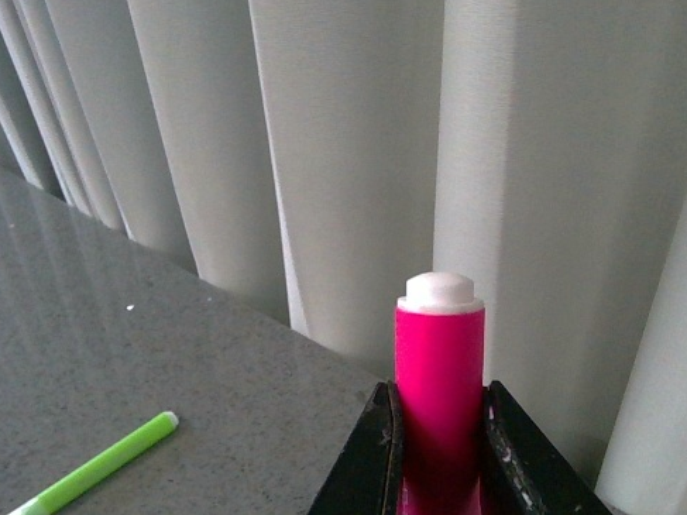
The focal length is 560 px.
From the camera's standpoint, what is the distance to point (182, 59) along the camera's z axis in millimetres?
448

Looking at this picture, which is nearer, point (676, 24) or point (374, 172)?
point (676, 24)

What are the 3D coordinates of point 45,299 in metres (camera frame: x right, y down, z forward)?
(-0.305, 0.044, 0.593)

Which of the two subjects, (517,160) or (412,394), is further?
(517,160)

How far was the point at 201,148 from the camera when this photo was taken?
0.49 metres

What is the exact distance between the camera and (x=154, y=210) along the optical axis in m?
0.62

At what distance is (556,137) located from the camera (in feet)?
0.95

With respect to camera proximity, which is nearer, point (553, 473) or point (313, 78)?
point (553, 473)

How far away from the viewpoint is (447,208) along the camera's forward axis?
0.32 m

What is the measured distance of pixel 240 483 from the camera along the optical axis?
379 millimetres

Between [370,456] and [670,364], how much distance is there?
256 mm

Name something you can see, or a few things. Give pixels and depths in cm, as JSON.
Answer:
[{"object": "pink pen", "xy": [440, 395], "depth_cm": 8.8}]

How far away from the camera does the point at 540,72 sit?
26.9cm

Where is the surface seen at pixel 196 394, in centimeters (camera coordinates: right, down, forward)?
(-11.8, 11.0, 45.7)

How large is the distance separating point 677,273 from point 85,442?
0.41 meters

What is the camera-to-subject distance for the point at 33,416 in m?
0.44

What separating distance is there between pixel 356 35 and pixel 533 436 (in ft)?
1.05

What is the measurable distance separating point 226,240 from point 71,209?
14.41 inches
